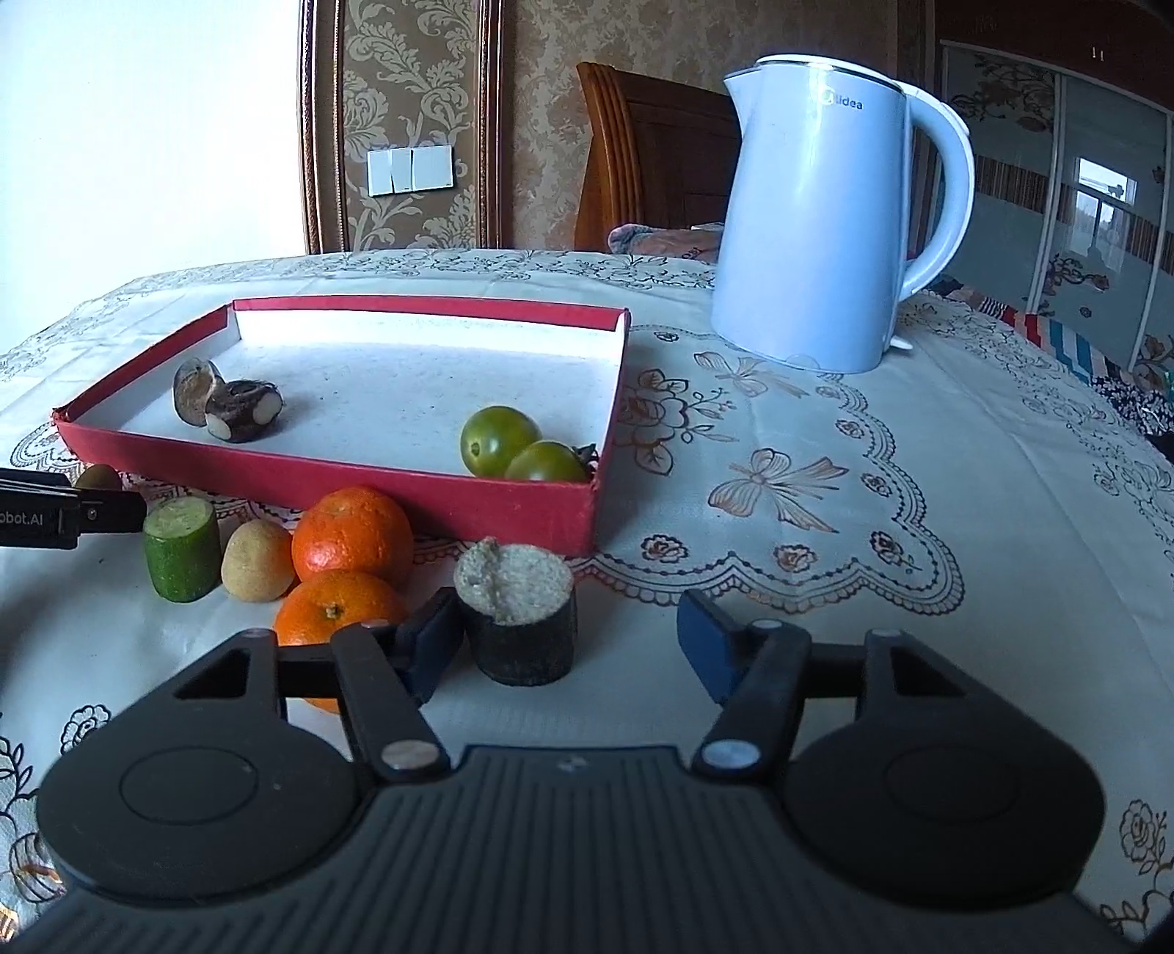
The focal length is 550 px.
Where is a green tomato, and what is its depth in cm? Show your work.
Pixel: (495, 435)
Edges: (466, 466), (521, 412)
Apparent span = sqrt((521 - 466)**2 + (466 - 412)**2) = 77 px
True span ~ 3.1 cm
Depth = focal length * true span / apparent span = 550 * 3.1 / 77 = 22.1 cm
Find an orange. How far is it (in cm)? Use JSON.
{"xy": [356, 528], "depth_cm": 16.7}
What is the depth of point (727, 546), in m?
0.207
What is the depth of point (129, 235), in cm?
71.8
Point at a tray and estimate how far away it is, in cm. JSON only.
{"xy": [381, 379], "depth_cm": 31.8}
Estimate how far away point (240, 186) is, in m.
0.773
